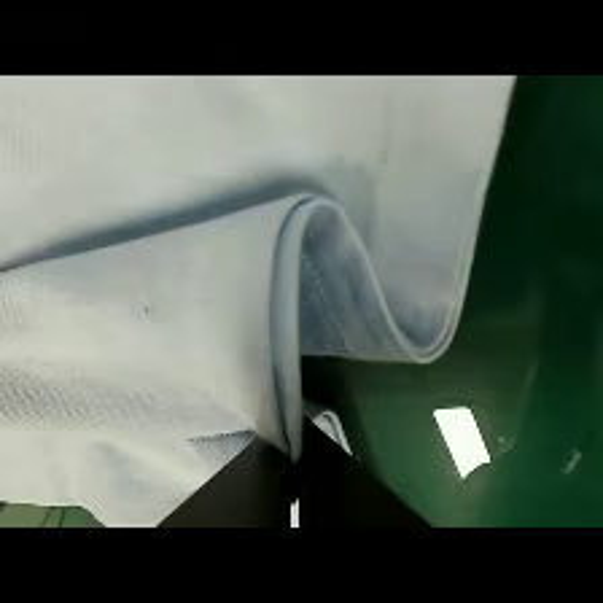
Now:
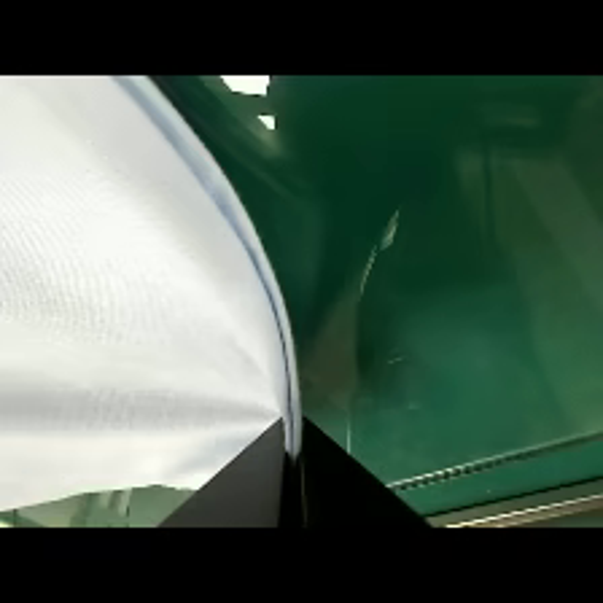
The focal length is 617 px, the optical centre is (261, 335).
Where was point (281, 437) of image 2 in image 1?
on the gripper
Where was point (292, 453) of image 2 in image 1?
on the gripper
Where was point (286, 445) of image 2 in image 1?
on the gripper
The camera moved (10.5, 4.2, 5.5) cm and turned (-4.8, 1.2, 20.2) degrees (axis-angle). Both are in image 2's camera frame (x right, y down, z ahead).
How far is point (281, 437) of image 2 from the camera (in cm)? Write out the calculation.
In image 1: it moves with the camera, so can't triangulate
Estimated depth ≈ 15.1 cm
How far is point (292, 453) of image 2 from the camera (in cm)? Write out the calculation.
In image 1: it moves with the camera, so can't triangulate
Estimated depth ≈ 14.1 cm
